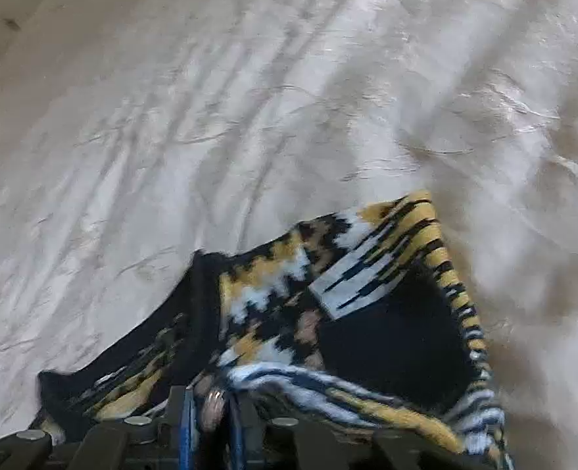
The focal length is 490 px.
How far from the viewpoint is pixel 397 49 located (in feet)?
1.00

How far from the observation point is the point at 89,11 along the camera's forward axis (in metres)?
0.96

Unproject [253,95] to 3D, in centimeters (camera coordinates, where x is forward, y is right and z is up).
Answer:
(38.6, -2.6, 11.3)

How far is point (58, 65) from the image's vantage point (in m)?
0.96

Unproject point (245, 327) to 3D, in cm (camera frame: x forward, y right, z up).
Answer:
(26.8, -2.4, -5.1)

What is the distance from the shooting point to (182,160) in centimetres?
40.5

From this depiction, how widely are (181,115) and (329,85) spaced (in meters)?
0.17

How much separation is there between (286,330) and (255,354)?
22 mm

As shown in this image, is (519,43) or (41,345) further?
(41,345)

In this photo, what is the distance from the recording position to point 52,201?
0.56 meters

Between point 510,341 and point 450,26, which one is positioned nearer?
point 510,341

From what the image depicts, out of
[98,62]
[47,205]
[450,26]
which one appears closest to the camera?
[450,26]

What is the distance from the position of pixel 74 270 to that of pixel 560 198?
1.352 ft

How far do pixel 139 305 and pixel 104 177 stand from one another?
0.21m

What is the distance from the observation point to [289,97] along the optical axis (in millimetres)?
353

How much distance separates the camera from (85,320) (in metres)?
0.39

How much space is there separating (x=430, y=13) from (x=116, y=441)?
1.059 ft

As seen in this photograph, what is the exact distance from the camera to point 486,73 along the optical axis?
0.825 ft

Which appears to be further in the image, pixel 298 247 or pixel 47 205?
pixel 47 205

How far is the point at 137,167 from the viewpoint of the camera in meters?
0.45

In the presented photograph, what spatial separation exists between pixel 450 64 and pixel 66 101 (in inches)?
27.57

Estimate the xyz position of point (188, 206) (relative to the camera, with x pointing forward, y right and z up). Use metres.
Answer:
(0.368, -0.076, 0.022)

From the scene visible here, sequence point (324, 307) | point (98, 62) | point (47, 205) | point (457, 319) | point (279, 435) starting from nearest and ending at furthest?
point (279, 435) → point (457, 319) → point (324, 307) → point (47, 205) → point (98, 62)
